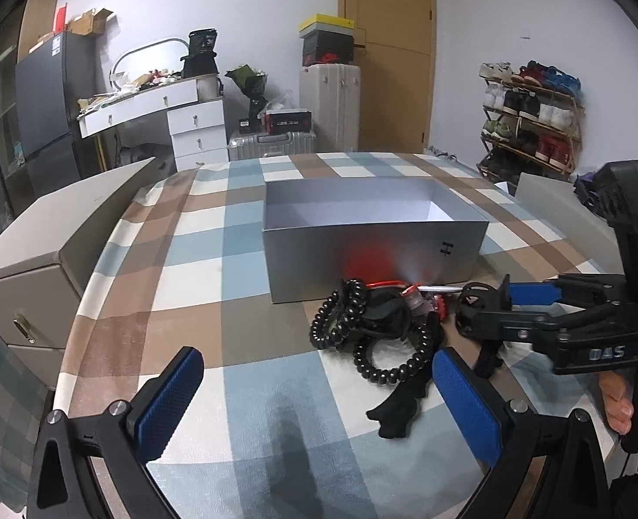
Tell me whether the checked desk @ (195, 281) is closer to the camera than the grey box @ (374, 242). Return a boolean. False
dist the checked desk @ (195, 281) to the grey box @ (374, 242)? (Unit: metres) Around 0.159 m
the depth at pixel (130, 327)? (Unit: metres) Around 0.176 m
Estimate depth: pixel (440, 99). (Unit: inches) Around 74.8 in
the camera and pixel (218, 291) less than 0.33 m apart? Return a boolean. True
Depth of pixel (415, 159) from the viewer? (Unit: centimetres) Around 58.5 cm
